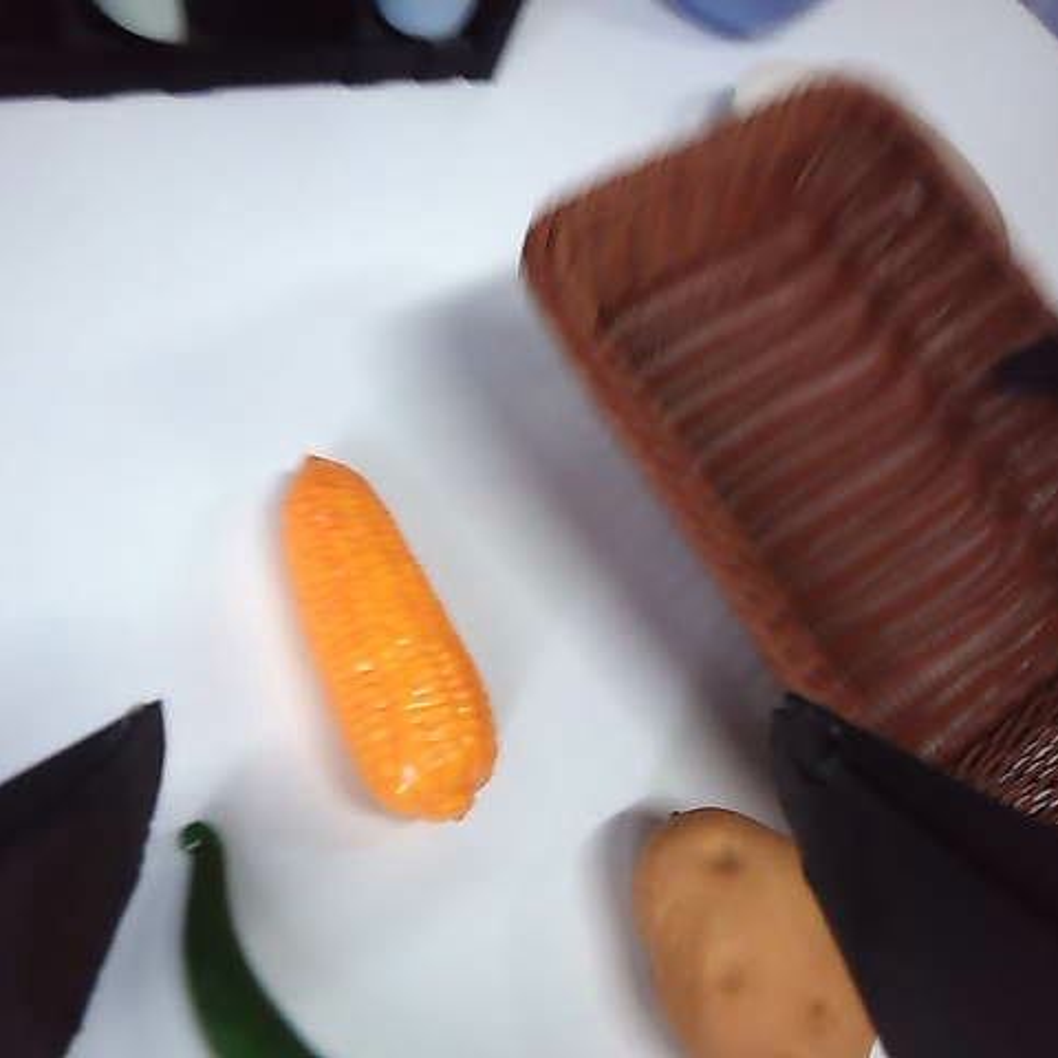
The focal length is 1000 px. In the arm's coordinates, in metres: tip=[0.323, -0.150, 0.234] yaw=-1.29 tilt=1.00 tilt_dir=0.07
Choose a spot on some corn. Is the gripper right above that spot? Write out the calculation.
Corn: at (400, 677)
Where the gripper would land: (265, 990)
Gap right in the image ≈ 0.027 m
Gap up in the image ≈ 0.086 m
Image right, in the arm's axes = (cos(yaw), sin(yaw)) = (cos(-1.29), sin(-1.29)) = (0.277, -0.961)
Image up, in the arm's axes = (-sin(yaw), cos(yaw)) = (0.961, 0.277)
Move = gap right * image right + gap up * image up = 0.027 * (0.277, -0.961) + 0.086 * (0.961, 0.277) = (0.090, -0.002) m
New position = tip + move = (0.323, -0.150) + (0.090, -0.002) = (0.413, -0.152) m
Distance to move = sqrt(0.090^2 + (-0.002)^2) = 0.090 m
Lined up (within 0.02 m)? 0.090 >= 0.02, so no
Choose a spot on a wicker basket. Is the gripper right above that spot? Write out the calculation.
Wicker basket: at (787, 303)
Where the gripper would land: (265, 990)
Gap right in the image ≈ 0.185 m
Gap up in the image ≈ 0.277 m
Image right, in the arm's axes = (cos(yaw), sin(yaw)) = (cos(-1.29), sin(-1.29)) = (0.277, -0.961)
Image up, in the arm's axes = (-sin(yaw), cos(yaw)) = (0.961, 0.277)
Move = gap right * image right + gap up * image up = 0.185 * (0.277, -0.961) + 0.277 * (0.961, 0.277) = (0.317, -0.101) m
New position = tip + move = (0.323, -0.150) + (0.317, -0.101) = (0.640, -0.251) m
Distance to move = sqrt(0.317^2 + (-0.101)^2) = 0.333 m
Lined up (within 0.02 m)? 0.333 >= 0.02, so no
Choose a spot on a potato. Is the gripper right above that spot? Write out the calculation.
Potato: at (748, 964)
Where the gripper would land: (265, 990)
Gap right in the image ≈ 0.132 m
Gap up in the image ≈ 0.010 m
Image right, in the arm's axes = (cos(yaw), sin(yaw)) = (cos(-1.29), sin(-1.29)) = (0.277, -0.961)
Image up, in the arm's axes = (-sin(yaw), cos(yaw)) = (0.961, 0.277)
Move = gap right * image right + gap up * image up = 0.132 * (0.277, -0.961) + 0.010 * (0.961, 0.277) = (0.046, -0.124) m
New position = tip + move = (0.323, -0.150) + (0.046, -0.124) = (0.369, -0.274) m
Distance to move = sqrt(0.046^2 + (-0.124)^2) = 0.132 m
Lined up (within 0.02 m)? 0.132 >= 0.02, so no
